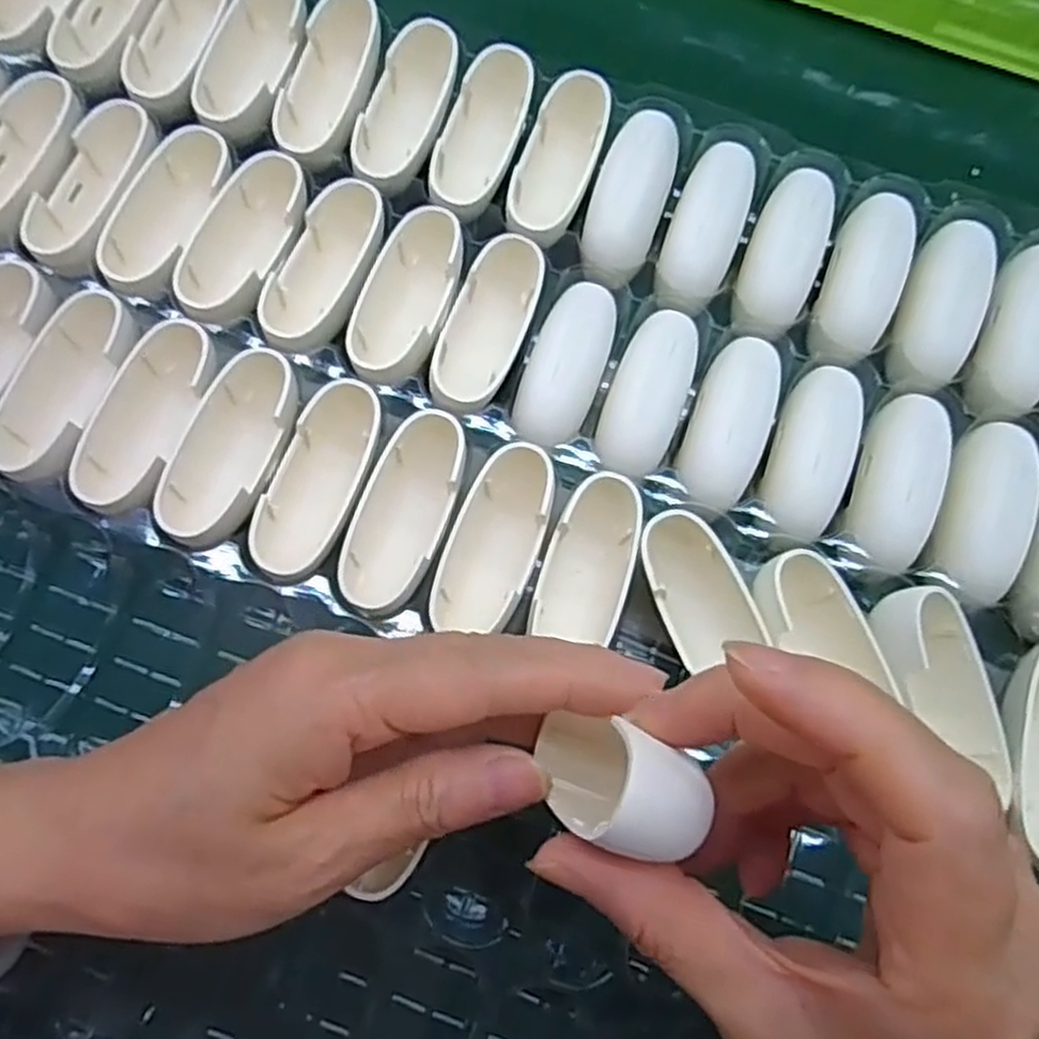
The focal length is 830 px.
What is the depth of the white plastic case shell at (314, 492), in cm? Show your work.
Edge pixels: (363, 382), (269, 577)
True size ≈ 7.2 cm
Size in the image = √((363 − 269)² + (577 − 382)²) = 216 px
Distance = focal length × true size / size in the image = 830 × 7.2 / 216 = 27.7 cm
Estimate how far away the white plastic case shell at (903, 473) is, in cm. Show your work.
Edge pixels: (923, 394), (876, 571)
True size ≈ 6.3 cm
Size in the image = √((923 − 876)² + (571 − 394)²) = 183 px
Distance = focal length × true size / size in the image = 830 × 6.3 / 183 = 28.6 cm
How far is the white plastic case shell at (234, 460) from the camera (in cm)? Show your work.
Edge pixels: (281, 353), (179, 543)
True size ≈ 7.2 cm
Size in the image = √((281 − 179)² + (543 − 353)²) = 216 px
Distance = focal length × true size / size in the image = 830 × 7.2 / 216 = 27.7 cm
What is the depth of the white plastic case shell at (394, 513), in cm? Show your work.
Edge pixels: (447, 413), (359, 613)
True size ≈ 7.2 cm
Size in the image = √((447 − 359)² + (613 − 413)²) = 219 px
Distance = focal length × true size / size in the image = 830 × 7.2 / 219 = 27.3 cm
